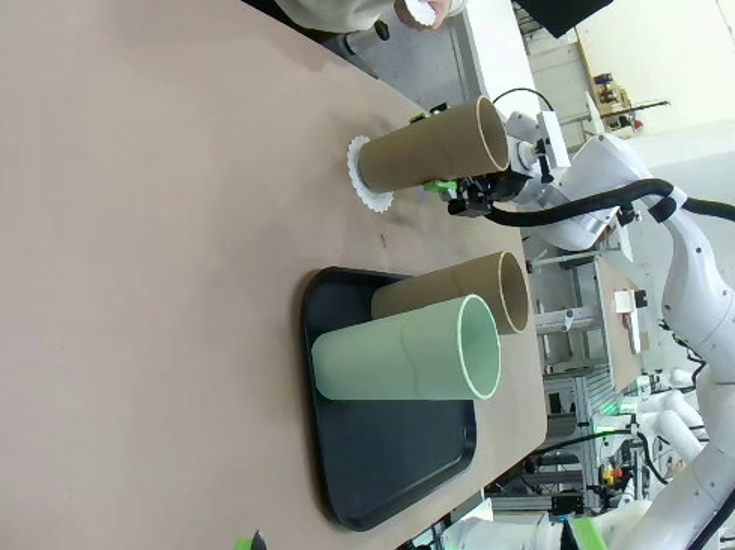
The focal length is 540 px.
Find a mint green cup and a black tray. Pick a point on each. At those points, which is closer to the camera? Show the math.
Mint green cup: pixel (435, 352), depth ≈ 42.0 cm
Black tray: pixel (385, 453), depth ≈ 58.4 cm
Compare the depths: 42.0 < 58.4
Closer: mint green cup
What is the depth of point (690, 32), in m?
4.047
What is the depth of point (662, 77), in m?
4.235
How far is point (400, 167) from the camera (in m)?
0.591
